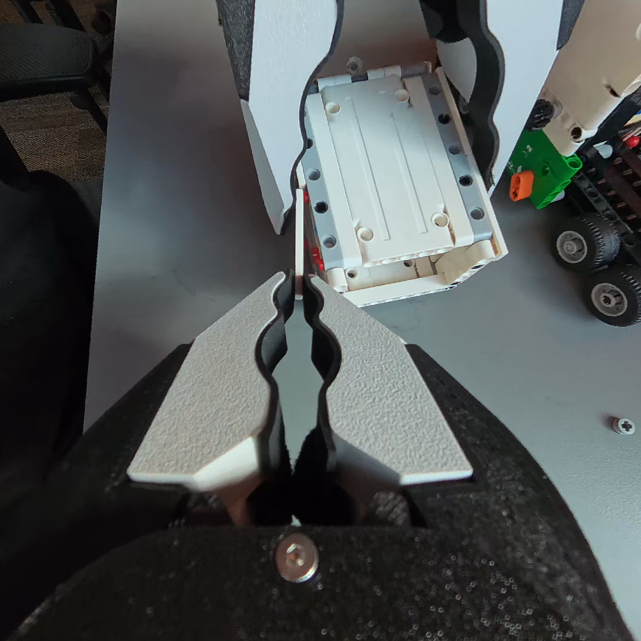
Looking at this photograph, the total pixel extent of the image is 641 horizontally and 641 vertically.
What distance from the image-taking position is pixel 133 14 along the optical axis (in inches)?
10.68

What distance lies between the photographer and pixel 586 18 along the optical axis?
150 millimetres

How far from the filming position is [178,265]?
20.4 centimetres

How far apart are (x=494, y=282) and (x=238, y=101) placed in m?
0.210

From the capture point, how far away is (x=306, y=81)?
117 mm

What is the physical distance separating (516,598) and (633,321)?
0.607 ft

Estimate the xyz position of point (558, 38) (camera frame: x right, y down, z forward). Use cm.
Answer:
(7.9, -9.5, 12.0)

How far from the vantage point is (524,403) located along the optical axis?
0.184 metres

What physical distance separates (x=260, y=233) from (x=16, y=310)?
175 mm

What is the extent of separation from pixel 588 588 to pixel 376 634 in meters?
0.032

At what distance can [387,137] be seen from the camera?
15.8 cm

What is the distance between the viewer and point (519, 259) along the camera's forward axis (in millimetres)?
209

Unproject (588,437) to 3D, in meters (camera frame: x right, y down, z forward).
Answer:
(0.129, 0.056, 0.179)

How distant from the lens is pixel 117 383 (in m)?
0.182

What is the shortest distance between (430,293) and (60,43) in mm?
430

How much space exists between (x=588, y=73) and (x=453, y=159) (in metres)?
0.067

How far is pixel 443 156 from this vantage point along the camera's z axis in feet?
0.515

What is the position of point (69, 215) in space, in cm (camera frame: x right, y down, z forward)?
(-23.9, -10.0, 31.9)
